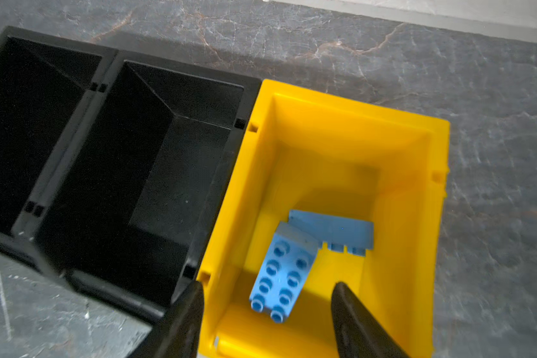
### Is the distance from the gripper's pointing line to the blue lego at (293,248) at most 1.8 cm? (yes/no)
no

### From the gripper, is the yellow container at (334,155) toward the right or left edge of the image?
right

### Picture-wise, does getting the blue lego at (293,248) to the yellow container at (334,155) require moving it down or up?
up

